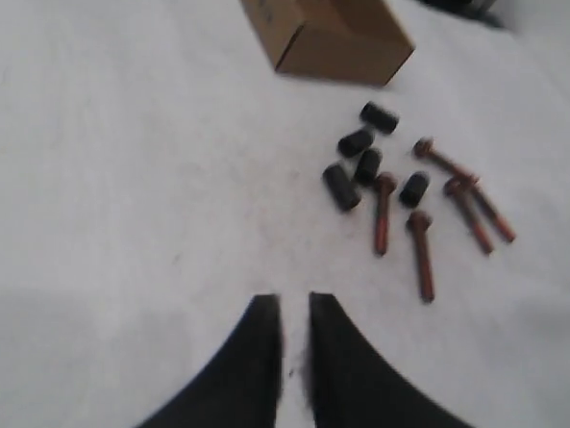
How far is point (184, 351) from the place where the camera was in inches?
7.59

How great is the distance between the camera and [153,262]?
0.677ft

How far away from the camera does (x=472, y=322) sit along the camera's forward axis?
26.8 cm

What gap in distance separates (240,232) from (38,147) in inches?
3.95

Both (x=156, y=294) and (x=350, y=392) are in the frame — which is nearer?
(x=350, y=392)

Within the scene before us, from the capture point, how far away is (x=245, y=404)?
7.4cm

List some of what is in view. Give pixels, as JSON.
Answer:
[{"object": "open cardboard box", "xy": [334, 47]}]

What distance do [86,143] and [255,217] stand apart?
90mm

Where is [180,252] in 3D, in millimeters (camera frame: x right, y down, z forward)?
(-47, 17, 215)

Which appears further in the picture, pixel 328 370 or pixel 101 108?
pixel 101 108

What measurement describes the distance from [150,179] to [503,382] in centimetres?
20.8

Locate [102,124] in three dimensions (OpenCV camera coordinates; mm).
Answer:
(-92, -45, 241)

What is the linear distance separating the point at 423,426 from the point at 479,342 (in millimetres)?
217

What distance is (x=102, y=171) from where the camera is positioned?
22.4cm

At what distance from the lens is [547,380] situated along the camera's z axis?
0.868 ft

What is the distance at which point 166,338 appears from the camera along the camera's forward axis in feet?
0.63

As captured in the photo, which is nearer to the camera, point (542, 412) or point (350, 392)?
point (350, 392)

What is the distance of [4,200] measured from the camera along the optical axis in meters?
0.20
